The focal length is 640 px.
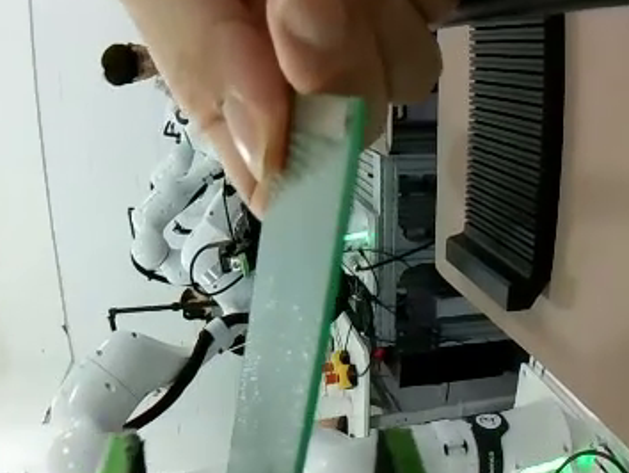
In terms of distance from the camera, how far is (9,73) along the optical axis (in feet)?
14.568

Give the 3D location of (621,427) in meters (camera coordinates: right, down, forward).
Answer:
(0.275, 0.162, 0.504)

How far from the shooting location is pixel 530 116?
616 millimetres

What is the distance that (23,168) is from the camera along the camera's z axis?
15.449 ft

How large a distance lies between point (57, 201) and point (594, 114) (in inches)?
193.66

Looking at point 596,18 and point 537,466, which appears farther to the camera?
point 537,466

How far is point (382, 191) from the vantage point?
1855 millimetres

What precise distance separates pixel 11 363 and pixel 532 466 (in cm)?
535.8

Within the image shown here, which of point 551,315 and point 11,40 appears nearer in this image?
point 551,315

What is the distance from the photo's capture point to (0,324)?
5.065m

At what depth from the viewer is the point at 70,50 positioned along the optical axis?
14.772 feet

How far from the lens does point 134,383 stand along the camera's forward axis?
0.878 meters

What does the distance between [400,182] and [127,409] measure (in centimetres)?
123.0

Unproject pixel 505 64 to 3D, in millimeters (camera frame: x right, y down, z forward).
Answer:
(207, -184, 653)

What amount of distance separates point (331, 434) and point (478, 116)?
1.476 ft

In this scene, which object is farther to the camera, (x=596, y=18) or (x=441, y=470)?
(x=441, y=470)

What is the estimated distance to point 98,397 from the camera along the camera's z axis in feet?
2.736

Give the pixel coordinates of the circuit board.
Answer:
(299, 287)
